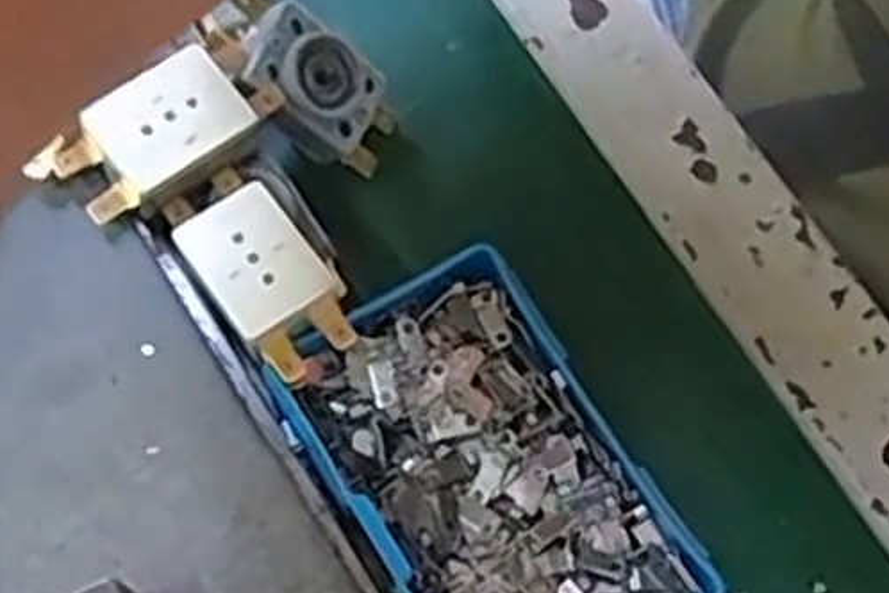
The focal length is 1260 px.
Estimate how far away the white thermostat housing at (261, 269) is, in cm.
32.8
